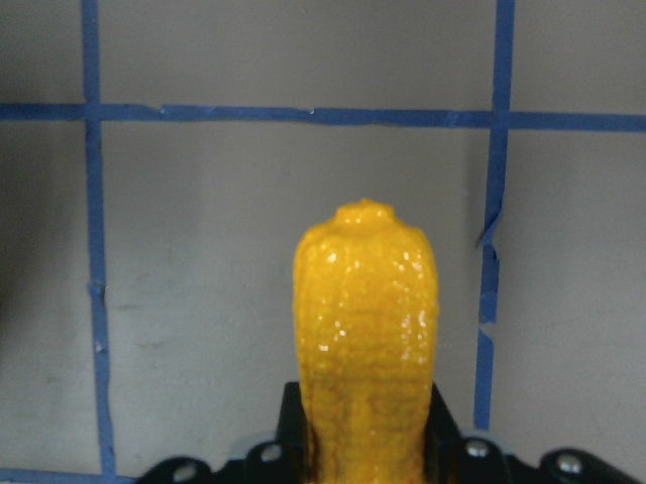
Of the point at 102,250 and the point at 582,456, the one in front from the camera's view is the point at 582,456.
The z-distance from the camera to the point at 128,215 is 11.1 inches.
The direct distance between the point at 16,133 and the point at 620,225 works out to 14.1 inches.
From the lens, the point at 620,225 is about 10.5 inches away.
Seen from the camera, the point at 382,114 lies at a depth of 10.5 inches.
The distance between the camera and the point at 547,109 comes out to 10.3 inches.
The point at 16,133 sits 11.0 inches from the camera.
